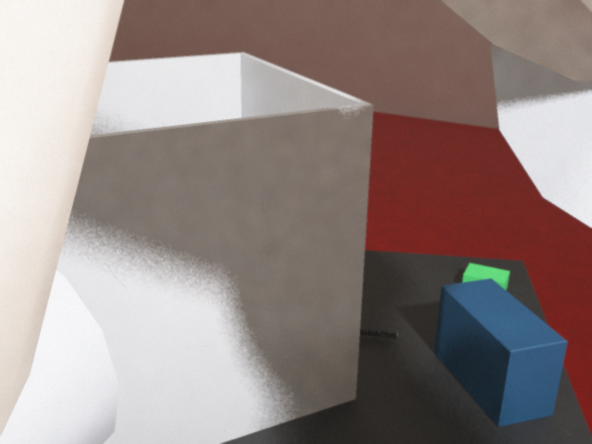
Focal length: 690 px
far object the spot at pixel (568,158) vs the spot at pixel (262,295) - The spot at pixel (262,295)
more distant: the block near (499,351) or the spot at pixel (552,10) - The block near (499,351)
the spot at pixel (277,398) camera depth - 18.5 inches
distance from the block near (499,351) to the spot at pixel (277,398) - 6.1 inches
